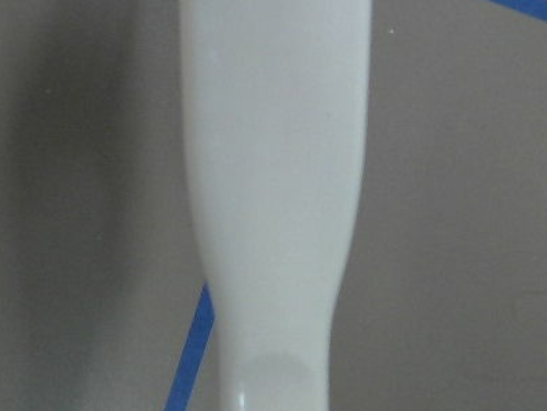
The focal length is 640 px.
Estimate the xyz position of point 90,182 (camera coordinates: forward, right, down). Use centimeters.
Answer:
(27.6, -8.1, -1.0)

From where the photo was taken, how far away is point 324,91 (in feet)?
0.369

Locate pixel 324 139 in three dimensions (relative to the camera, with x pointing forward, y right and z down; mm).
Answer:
(114, 9, -12)

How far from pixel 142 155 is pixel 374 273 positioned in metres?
0.125

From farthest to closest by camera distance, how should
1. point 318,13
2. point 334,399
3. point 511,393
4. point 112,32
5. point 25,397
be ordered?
point 511,393 → point 334,399 → point 25,397 → point 112,32 → point 318,13

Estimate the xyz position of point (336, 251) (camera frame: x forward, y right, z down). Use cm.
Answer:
(12.2, 1.2, 0.9)

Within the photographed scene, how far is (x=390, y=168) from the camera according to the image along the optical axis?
30.7 centimetres

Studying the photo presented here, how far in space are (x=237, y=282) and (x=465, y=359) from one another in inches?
9.77

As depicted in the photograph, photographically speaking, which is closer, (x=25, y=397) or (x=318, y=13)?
(x=318, y=13)

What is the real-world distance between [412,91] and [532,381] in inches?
6.47

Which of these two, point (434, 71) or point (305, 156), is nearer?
point (305, 156)

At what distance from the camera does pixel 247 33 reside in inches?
4.28

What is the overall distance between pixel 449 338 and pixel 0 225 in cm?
22.2

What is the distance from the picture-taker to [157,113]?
277 mm

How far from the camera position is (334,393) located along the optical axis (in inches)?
12.71

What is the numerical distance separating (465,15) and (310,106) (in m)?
0.217

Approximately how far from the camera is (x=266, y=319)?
0.119 m

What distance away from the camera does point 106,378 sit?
0.295 metres

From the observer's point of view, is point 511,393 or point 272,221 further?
point 511,393

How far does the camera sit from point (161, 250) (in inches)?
11.39

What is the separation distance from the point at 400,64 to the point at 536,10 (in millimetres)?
71

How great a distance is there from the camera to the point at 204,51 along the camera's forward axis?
0.112 meters

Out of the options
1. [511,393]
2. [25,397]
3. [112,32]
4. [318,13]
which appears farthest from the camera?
[511,393]
